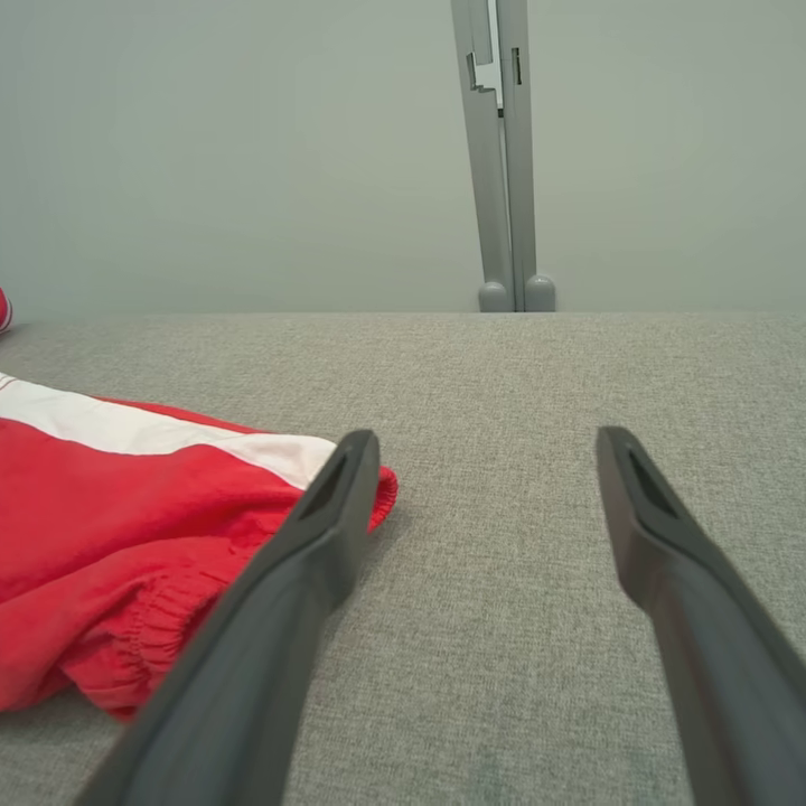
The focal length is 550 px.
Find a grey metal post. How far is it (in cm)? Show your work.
Pixel: (490, 167)
Edges: (469, 158), (532, 152)
Span in the image = √((532 - 469)² + (158 - 152)²) = 63 px
Real span ≈ 7.0 cm
Depth = focal length × real span / span in the image = 550 × 7.0 / 63 = 61.1 cm
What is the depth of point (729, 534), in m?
0.221
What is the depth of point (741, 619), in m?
0.068
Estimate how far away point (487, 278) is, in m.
0.696
